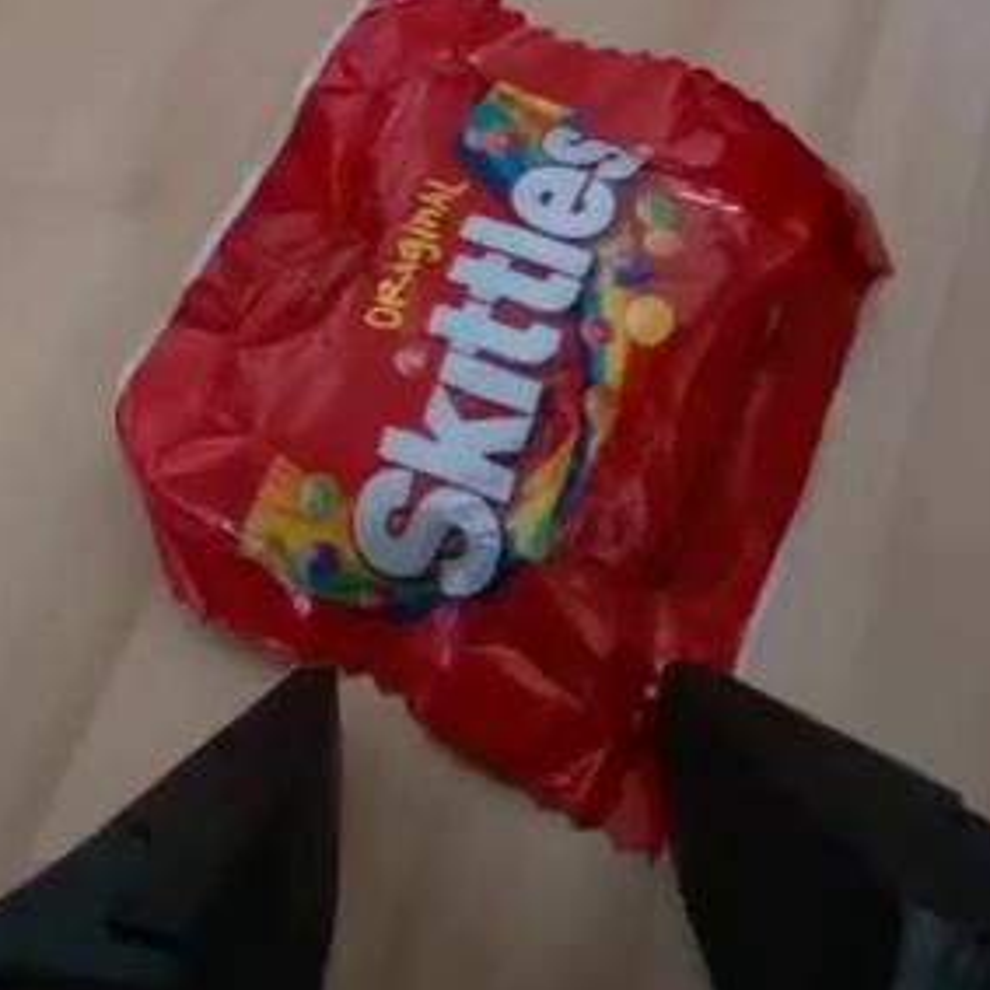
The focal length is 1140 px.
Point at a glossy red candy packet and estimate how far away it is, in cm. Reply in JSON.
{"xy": [488, 372], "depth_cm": 10.9}
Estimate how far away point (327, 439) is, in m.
0.108
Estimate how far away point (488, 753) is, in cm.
10.4
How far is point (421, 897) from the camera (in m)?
0.101
